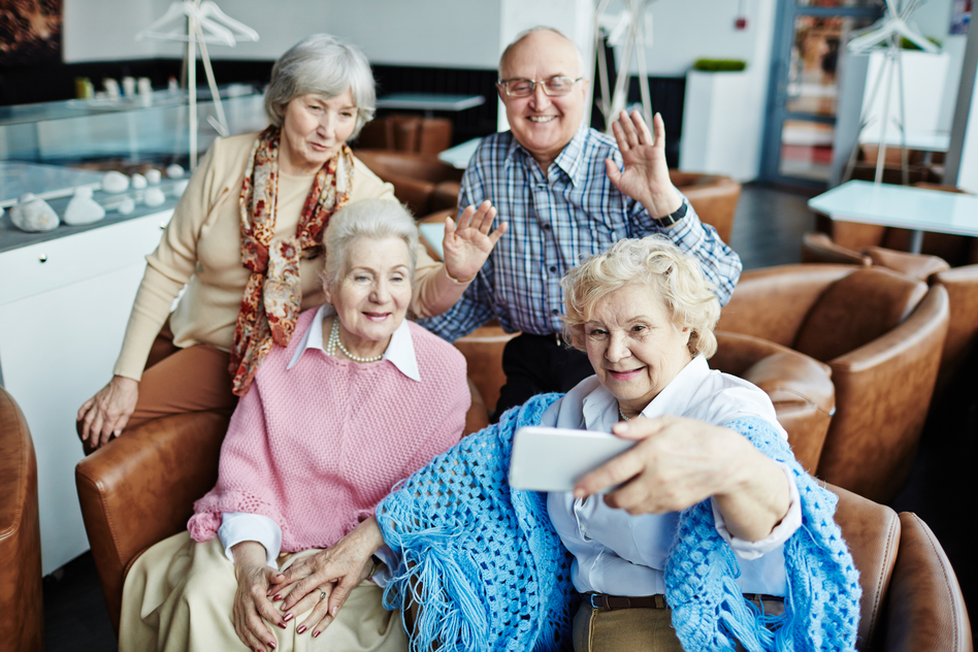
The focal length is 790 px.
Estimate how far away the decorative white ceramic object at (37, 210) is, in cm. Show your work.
Edge pixels: (9, 215), (57, 215)
Actual size ≈ 15.5 cm
Size in pixels = 57 - 9 = 48 px
Distance = focal length · actual size / size in pixels = 790 · 15.5 / 48 = 255.1 cm
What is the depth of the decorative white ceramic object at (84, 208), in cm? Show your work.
Edge pixels: (64, 212), (105, 212)
Actual size ≈ 14.2 cm
Size in pixels = 105 - 64 = 41 px
Distance = focal length · actual size / size in pixels = 790 · 14.2 / 41 = 273.6 cm
